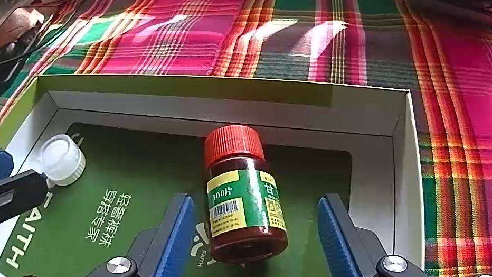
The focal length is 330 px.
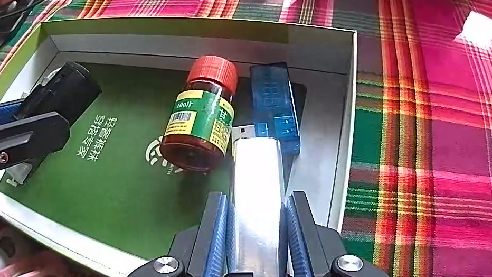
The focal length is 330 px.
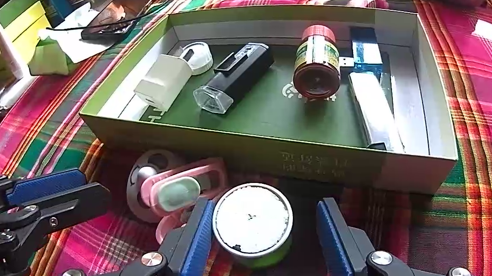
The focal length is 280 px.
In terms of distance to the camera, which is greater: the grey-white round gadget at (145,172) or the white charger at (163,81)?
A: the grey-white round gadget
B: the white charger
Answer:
B: the white charger
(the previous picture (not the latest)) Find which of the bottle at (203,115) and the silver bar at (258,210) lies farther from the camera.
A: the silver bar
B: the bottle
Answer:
B: the bottle
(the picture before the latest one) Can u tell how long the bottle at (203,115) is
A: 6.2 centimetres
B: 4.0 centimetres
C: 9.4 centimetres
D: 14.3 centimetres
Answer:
A: 6.2 centimetres
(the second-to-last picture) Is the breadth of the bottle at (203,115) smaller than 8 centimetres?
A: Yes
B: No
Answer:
A: Yes
